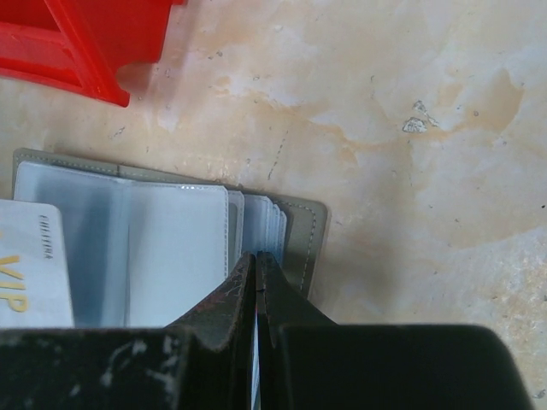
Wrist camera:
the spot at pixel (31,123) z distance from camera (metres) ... 0.21
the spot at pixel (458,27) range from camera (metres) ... 0.13
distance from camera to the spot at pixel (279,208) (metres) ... 0.15
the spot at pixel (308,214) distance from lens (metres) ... 0.15
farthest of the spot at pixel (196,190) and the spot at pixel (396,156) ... spot at pixel (196,190)
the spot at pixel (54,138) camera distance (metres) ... 0.20
